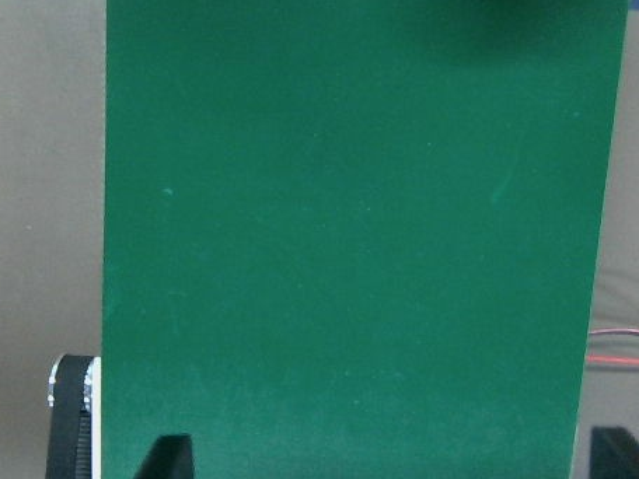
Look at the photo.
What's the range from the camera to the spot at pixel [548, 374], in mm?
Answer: about 205 millimeters
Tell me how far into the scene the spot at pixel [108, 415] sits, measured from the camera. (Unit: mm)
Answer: about 207 millimeters
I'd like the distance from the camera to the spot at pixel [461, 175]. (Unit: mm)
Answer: about 193 millimeters
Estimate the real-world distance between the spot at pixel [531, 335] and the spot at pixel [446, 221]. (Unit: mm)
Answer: about 45 millimeters
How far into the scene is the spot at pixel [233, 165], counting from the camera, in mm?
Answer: about 192 millimeters
